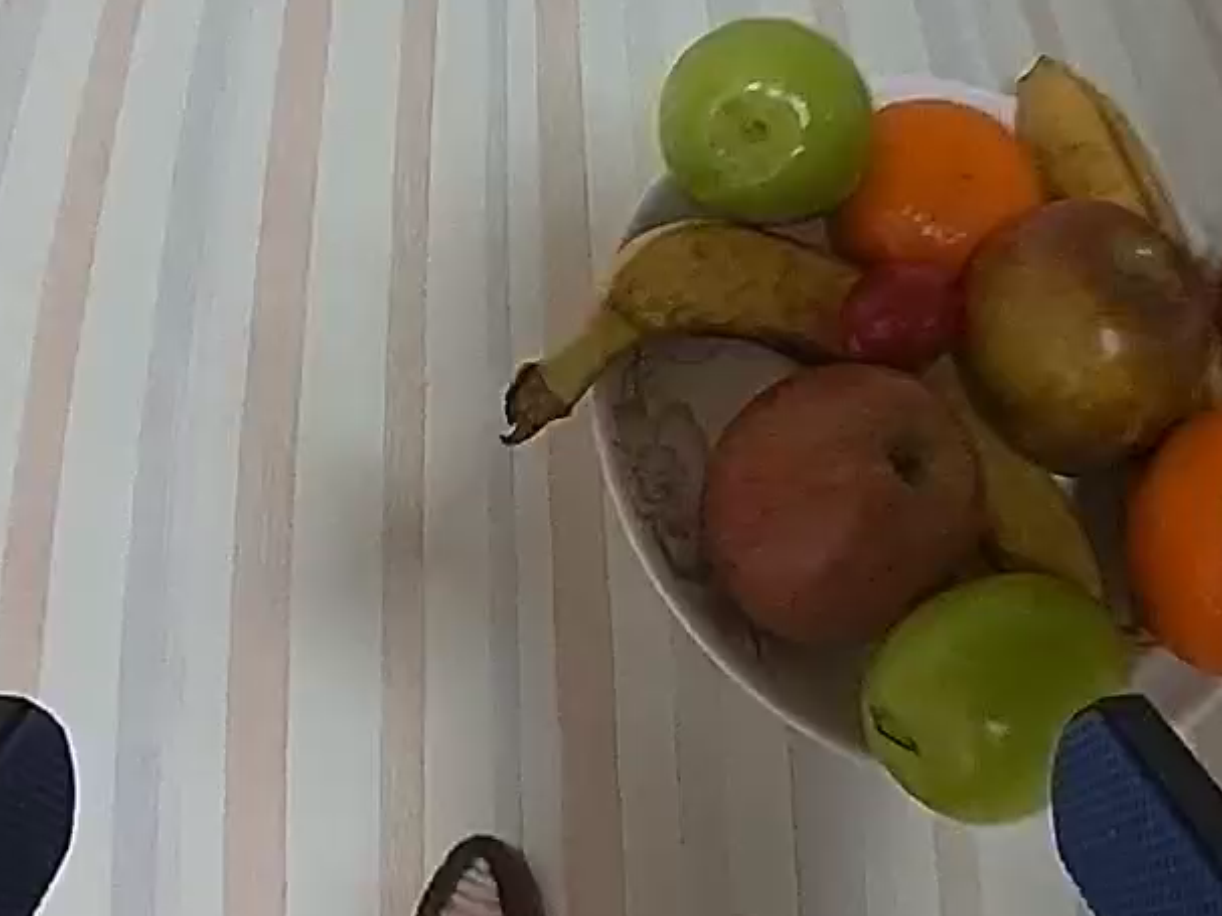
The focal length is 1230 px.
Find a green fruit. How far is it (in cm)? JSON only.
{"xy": [977, 685], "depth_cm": 22.7}
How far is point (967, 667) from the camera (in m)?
0.230
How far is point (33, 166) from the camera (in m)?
0.346
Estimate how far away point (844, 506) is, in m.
0.249
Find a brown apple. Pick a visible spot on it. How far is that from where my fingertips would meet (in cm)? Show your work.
Where the fingertips would meet: at (552, 669), depth ~ 13.1 cm
Brown apple: at (844, 494), depth ~ 25.0 cm
Ahead = object depth - fingertip depth = 25.0 - 13.1 = 11.9 cm
Right of the fingertips ~ 6.0 cm
Down from the fingertips ~ -0.5 cm
Straight-line distance = sqrt(ahead**2 + right**2 + down**2) = sqrt(11.9**2 + 6.0**2 + (-0.5)**2) = 13.3 cm
